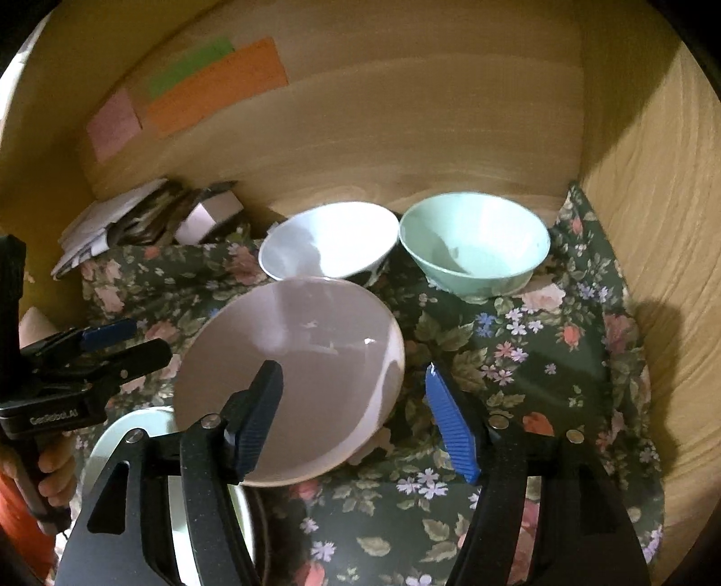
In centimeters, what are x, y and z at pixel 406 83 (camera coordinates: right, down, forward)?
(5.2, -21.0, 20.9)

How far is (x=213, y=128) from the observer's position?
0.266 metres

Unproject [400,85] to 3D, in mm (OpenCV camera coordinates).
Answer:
(47, -209, 212)

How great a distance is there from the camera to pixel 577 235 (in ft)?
0.765

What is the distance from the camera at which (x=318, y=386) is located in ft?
0.661

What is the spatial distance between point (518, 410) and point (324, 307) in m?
0.163

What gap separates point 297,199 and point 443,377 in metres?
0.299

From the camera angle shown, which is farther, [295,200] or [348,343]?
[295,200]

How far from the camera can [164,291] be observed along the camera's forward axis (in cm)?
31.7

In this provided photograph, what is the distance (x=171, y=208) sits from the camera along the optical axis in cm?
30.5

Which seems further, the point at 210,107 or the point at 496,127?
the point at 210,107

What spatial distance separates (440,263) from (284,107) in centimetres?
24.1

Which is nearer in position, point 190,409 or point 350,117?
point 190,409

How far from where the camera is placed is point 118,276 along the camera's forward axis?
276 mm

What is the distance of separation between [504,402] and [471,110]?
0.266 metres

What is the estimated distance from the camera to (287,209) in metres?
0.345

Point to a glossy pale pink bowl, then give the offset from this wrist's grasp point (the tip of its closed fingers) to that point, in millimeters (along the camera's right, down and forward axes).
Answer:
[293,383], offset (-47, 30, 79)

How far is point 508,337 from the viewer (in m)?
0.197
